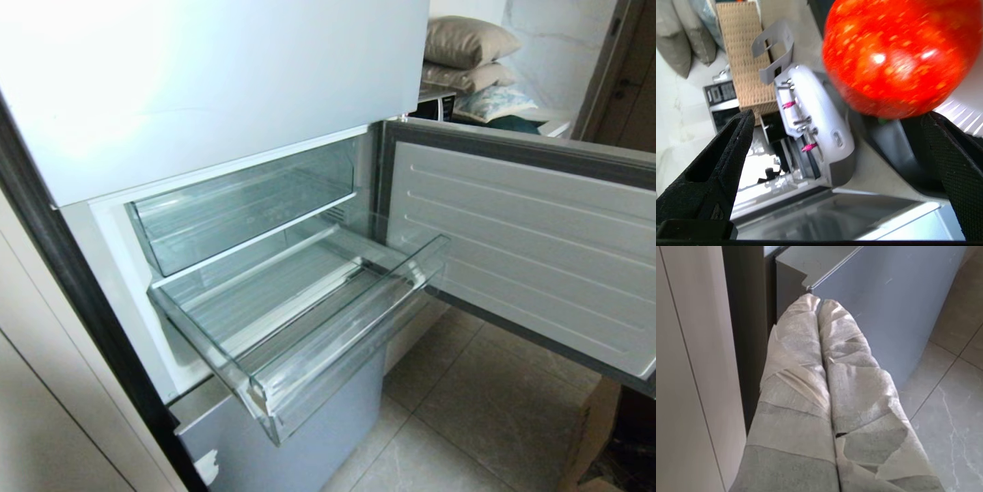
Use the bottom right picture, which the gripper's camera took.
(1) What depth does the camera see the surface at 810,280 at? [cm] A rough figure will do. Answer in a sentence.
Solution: The depth of the surface at 810,280 is 41 cm.
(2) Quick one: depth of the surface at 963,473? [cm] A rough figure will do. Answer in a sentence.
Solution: The camera sees the surface at 963,473 at a depth of 121 cm.
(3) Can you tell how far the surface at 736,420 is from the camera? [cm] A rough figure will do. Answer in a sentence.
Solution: The z-distance from the camera to the surface at 736,420 is 64 cm.
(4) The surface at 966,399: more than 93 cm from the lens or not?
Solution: Yes
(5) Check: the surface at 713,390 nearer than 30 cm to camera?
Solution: No
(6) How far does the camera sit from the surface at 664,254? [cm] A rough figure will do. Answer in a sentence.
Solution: The distance from the camera to the surface at 664,254 is 33 cm.
